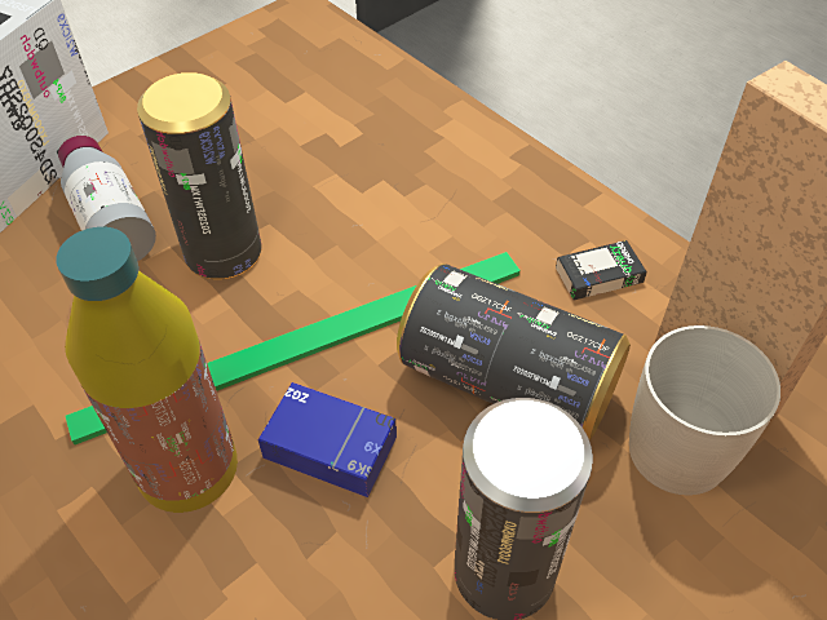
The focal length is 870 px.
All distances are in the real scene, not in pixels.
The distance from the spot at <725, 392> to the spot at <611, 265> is 12 centimetres.
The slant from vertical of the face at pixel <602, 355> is 85 deg.
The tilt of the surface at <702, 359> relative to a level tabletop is 87 deg.
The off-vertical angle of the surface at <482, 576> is 0 deg.
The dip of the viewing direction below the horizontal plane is 52 deg.
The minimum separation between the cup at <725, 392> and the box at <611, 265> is 9 centimetres.
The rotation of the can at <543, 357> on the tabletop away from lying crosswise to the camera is 28 deg.
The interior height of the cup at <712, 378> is 7 centimetres.
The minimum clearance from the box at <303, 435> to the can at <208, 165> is 11 centimetres.
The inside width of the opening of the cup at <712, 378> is 6 centimetres.
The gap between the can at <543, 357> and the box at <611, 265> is 5 centimetres.
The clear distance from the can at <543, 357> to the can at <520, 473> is 5 centimetres.
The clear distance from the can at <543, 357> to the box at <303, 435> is 3 centimetres.
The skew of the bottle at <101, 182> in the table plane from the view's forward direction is 29 deg.
